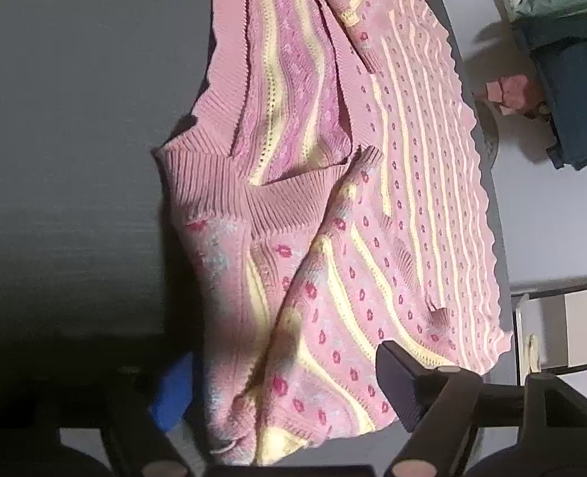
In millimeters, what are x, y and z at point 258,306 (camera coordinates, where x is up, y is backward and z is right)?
(-29, -183, -15)

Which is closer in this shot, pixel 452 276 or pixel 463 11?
pixel 452 276

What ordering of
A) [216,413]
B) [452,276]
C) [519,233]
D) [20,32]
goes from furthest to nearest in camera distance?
[519,233] > [452,276] > [216,413] > [20,32]

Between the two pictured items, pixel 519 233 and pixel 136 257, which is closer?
pixel 136 257

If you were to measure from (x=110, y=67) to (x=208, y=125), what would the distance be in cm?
5.2

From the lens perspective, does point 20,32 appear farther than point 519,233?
No

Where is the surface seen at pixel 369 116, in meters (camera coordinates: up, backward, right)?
(0.091, -0.306, 0.056)

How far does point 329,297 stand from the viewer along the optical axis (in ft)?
0.749

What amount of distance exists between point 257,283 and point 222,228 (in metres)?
0.034

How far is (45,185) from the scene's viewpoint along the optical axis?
0.398 feet

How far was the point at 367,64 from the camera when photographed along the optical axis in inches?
12.10

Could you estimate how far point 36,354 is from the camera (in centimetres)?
11.1

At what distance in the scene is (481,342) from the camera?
1.647 feet

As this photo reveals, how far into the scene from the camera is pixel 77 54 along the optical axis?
13.4 centimetres

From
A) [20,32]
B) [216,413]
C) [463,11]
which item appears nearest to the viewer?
[20,32]

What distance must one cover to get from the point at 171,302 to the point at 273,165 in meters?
0.091

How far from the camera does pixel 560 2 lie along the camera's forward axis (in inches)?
42.05

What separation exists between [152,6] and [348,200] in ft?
0.504

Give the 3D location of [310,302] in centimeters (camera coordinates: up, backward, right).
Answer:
(-3.1, -21.0, 0.9)

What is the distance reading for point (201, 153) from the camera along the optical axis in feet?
0.563

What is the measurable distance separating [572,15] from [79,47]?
5.073 ft

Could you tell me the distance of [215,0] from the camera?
0.630 feet

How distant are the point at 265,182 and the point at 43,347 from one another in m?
0.131
